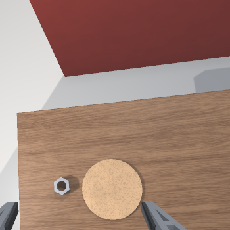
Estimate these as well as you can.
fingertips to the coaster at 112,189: 30 centimeters
